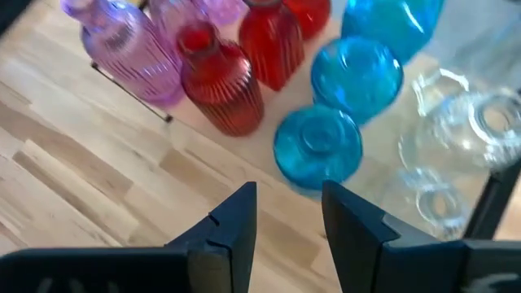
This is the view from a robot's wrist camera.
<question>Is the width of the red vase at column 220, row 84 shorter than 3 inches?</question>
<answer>Yes.</answer>
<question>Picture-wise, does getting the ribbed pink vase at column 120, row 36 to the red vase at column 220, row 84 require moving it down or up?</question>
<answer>Down.</answer>
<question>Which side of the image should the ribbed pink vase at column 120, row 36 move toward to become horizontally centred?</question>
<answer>Right.</answer>
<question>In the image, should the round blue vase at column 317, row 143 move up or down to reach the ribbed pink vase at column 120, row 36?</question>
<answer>Up.</answer>
